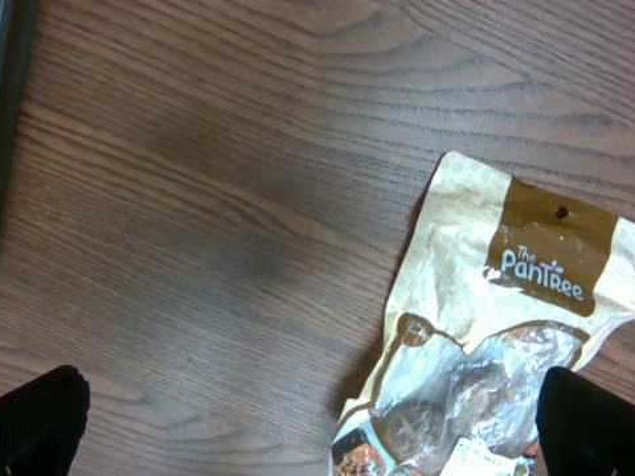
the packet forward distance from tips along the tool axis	14.4 cm
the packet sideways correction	right 13.2 cm
